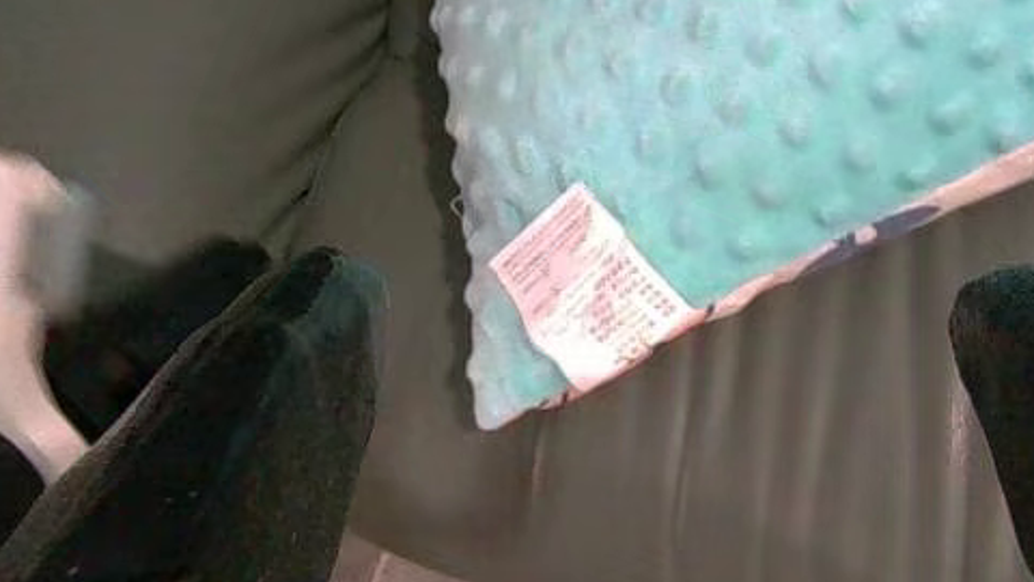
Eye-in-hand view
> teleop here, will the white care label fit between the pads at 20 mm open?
no
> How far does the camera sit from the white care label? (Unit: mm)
about 278 mm
